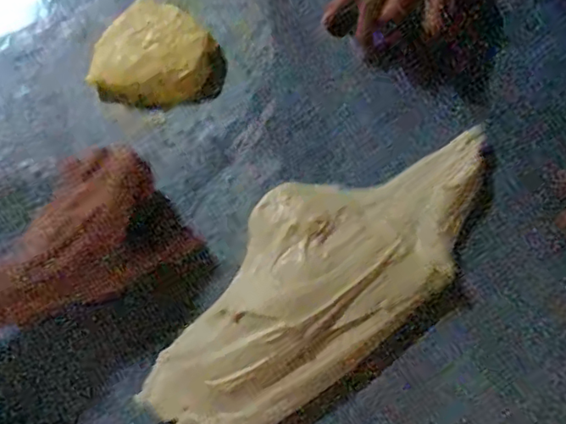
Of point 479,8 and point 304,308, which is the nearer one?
point 304,308

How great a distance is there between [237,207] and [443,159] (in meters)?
0.183

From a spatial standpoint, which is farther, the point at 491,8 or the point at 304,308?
the point at 491,8

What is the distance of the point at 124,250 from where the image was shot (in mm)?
441

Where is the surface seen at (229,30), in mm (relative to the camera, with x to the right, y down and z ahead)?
(-50, -167, 529)

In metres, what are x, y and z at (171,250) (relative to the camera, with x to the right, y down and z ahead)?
(-0.089, 0.031, 0.452)

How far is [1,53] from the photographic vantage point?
508mm

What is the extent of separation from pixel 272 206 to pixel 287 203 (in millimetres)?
13

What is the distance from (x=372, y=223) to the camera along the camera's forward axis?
1.532 ft

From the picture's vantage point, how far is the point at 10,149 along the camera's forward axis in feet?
1.592

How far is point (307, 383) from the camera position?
0.434 metres

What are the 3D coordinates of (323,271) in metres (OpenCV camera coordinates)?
(0.031, 0.046, 0.443)

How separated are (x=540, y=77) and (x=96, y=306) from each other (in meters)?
0.419

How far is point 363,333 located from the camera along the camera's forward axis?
442mm

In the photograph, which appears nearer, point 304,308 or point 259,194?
point 304,308

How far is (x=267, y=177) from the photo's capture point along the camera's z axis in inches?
19.51

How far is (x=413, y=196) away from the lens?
483 millimetres

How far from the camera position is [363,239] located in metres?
0.459

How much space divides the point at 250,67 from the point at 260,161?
0.090 metres

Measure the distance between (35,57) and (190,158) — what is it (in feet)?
0.551

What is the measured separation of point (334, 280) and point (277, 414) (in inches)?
4.42
